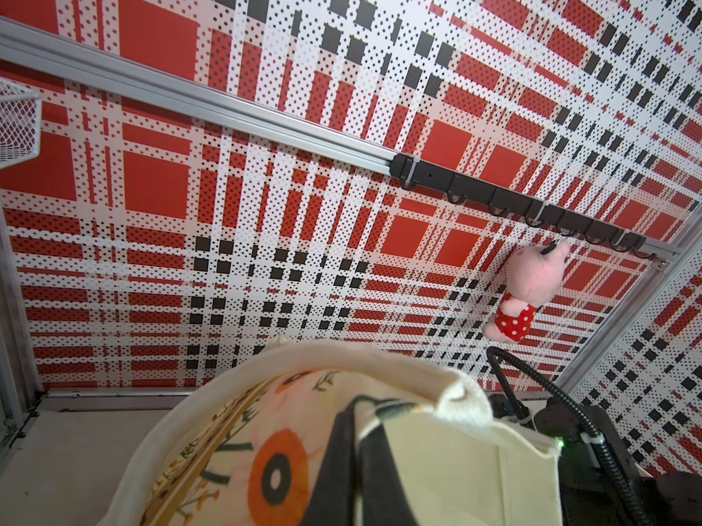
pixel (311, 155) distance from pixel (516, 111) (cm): 30.8
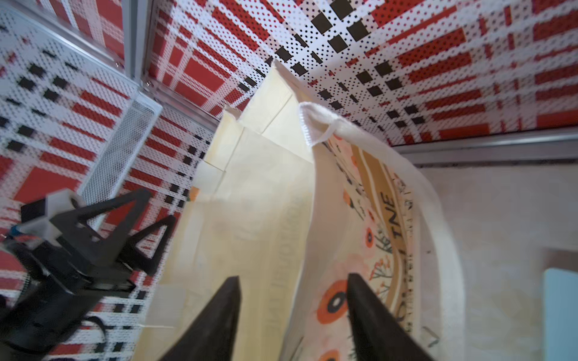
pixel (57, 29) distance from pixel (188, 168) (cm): 35.0
